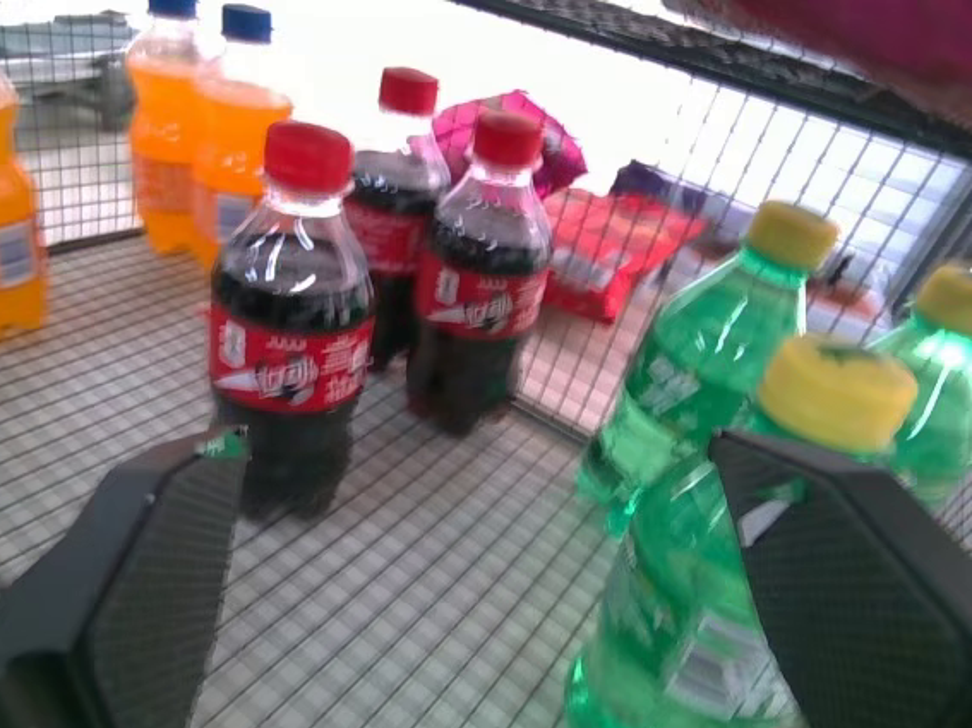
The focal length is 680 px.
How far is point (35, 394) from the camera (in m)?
0.338
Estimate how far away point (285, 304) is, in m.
0.241
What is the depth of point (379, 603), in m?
0.275
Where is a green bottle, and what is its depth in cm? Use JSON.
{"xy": [707, 350], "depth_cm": 26.6}
